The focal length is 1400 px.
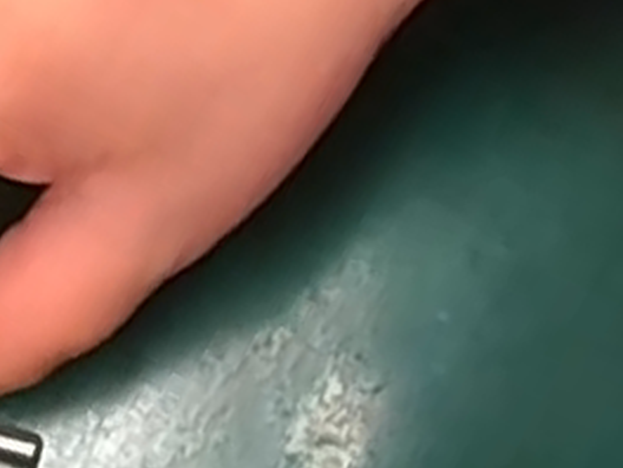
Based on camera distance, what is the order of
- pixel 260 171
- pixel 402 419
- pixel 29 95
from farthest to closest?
pixel 402 419
pixel 260 171
pixel 29 95

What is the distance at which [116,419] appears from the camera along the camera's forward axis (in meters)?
0.240

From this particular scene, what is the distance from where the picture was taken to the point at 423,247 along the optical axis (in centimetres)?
25.1

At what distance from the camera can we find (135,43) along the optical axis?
18.1 centimetres

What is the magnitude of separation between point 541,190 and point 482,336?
29 mm

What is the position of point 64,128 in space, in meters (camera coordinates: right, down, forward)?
(-0.033, -0.014, 0.184)

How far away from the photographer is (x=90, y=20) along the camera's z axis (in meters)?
0.177

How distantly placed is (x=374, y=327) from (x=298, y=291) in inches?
0.57

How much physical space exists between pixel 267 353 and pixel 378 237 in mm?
28

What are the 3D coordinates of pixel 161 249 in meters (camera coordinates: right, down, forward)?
(-0.022, 0.002, 0.204)

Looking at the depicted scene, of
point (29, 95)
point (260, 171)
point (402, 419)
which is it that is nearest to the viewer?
point (29, 95)

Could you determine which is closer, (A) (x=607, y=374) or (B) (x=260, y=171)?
(B) (x=260, y=171)

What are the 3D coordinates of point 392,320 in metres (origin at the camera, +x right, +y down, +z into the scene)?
(0.014, 0.015, 0.248)

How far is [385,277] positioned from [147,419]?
0.048 metres

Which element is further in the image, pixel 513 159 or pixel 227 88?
pixel 513 159

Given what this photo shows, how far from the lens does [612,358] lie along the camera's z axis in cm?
25.1

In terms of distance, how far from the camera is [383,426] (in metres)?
0.243

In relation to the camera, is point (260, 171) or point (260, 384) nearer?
point (260, 171)

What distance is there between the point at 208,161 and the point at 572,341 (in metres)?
0.084

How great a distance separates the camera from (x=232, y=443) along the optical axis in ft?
0.789

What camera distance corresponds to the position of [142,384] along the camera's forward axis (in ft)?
0.794

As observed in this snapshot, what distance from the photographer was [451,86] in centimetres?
25.4
